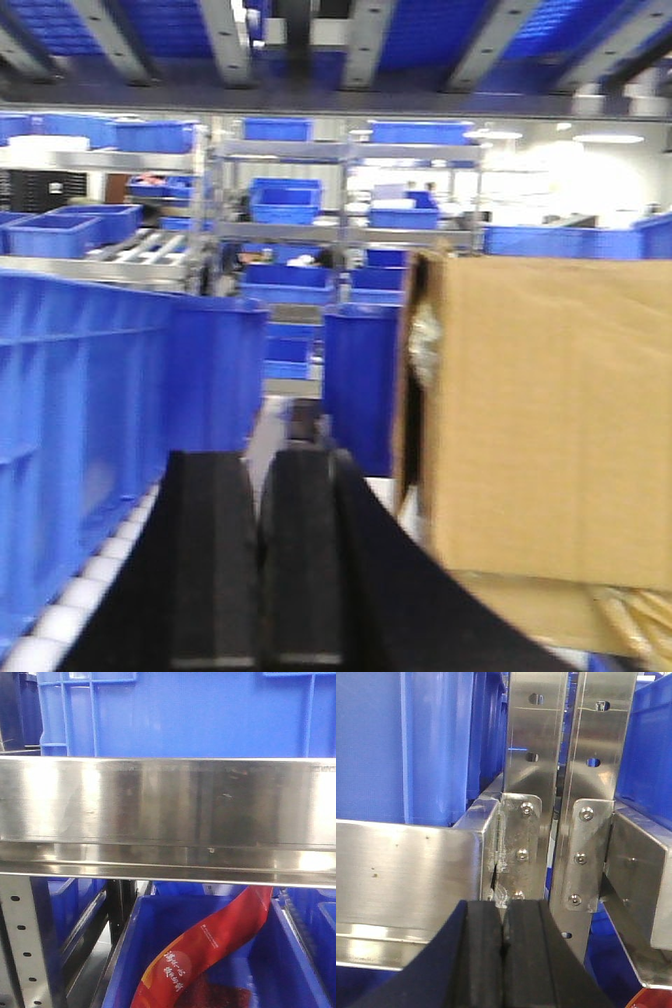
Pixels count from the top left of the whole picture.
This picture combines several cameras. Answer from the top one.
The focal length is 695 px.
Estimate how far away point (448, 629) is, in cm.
7.0
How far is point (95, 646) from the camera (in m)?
0.071
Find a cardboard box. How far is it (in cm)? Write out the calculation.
Position in the image: (559, 436)
Opposite edges: (563, 580), (571, 261)
Size in the image = √((571 − 563)² + (580 − 261)²) = 319 px
True size ≈ 16.0 cm
Distance from the camera = focal length × true size / size in the image = 695 × 16.0 / 319 = 34.9 cm
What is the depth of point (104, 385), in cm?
45.9
